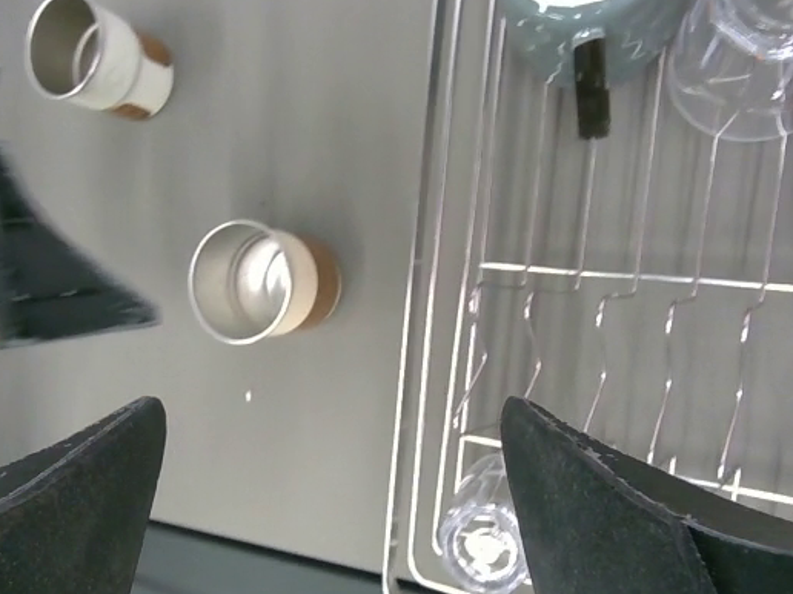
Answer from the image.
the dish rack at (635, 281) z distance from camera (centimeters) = 35.2
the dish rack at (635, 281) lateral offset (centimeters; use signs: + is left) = -17.4
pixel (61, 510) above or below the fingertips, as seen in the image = below
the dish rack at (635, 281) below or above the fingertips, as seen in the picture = above
